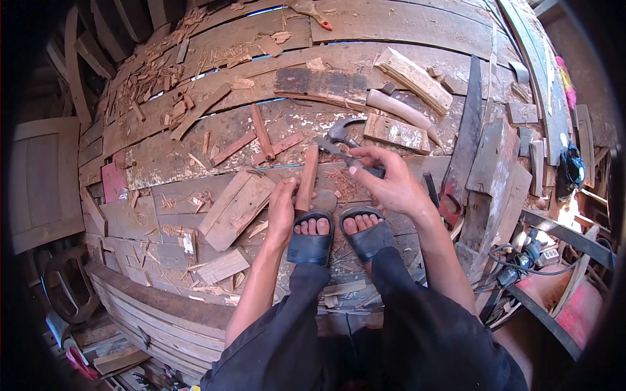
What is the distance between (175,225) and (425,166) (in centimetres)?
79.1

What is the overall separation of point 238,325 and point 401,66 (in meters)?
0.69

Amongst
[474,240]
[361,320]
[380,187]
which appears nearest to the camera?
[380,187]

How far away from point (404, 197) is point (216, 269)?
0.56 m

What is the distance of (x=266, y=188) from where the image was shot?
463mm

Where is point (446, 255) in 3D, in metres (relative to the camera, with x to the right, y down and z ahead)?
(0.202, 0.097, 0.256)

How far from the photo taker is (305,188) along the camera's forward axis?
1.403ft

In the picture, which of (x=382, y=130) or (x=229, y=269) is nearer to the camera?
(x=382, y=130)

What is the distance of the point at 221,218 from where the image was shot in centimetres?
47.5

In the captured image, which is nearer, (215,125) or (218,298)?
(215,125)

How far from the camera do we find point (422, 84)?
0.40m

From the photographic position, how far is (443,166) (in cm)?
46.7

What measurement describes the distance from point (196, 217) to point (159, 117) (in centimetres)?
37.4

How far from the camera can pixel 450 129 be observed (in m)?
0.44

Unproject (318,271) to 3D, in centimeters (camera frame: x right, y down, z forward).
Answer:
(0.1, 14.8, 36.3)

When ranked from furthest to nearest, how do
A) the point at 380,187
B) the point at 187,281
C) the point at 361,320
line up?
the point at 187,281, the point at 361,320, the point at 380,187

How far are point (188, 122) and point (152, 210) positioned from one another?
0.36 meters

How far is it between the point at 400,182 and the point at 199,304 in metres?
0.77

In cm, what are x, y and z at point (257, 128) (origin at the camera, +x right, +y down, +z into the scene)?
(-14.6, -15.9, 45.8)

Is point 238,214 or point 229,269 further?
point 229,269

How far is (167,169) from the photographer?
51.6cm

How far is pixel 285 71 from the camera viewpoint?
0.42 m

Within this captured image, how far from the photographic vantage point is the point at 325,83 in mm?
418
